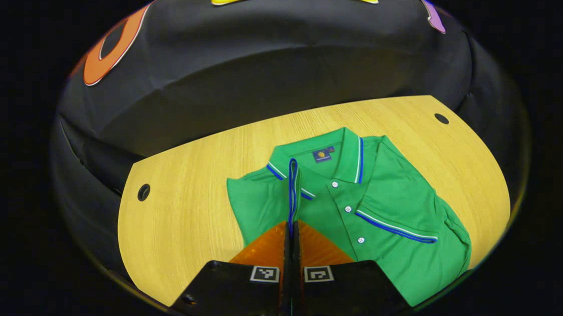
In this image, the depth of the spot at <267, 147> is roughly 0.304 m.
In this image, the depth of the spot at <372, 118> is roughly 0.301 m.
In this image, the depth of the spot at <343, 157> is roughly 0.241 m.
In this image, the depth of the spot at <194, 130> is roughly 0.340 m.
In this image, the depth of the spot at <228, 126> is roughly 0.357 m.
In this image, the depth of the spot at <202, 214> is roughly 0.227 m.
